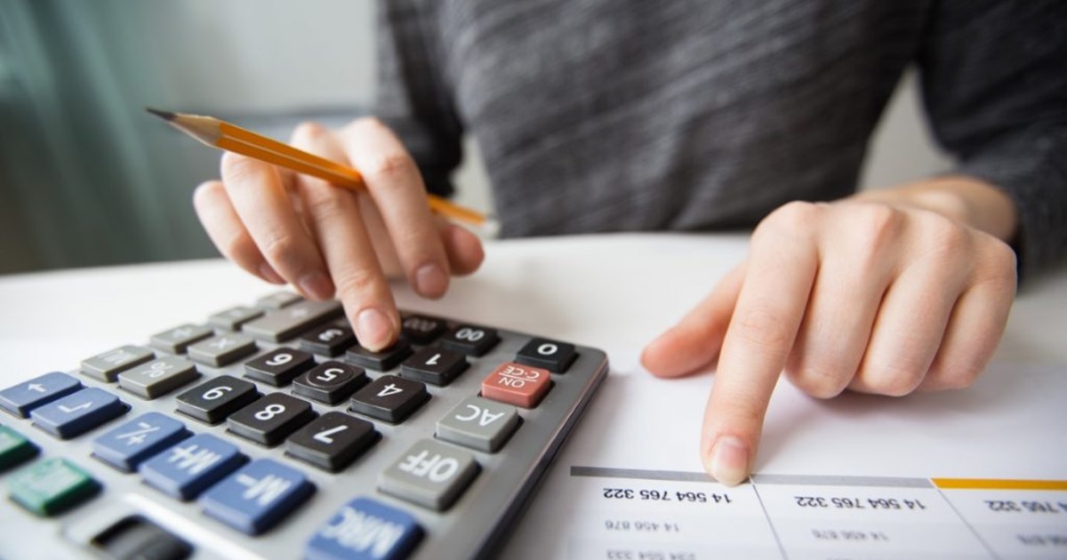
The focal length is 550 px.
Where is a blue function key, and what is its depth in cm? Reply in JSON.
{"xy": [257, 496], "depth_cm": 9.6}
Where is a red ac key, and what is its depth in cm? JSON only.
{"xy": [517, 384], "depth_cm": 12.9}
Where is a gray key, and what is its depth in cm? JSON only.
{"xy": [430, 475], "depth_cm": 10.0}
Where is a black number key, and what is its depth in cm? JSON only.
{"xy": [332, 441], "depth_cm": 10.8}
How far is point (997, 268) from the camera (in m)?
0.129
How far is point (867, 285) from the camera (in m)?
0.128
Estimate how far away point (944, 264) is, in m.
0.127
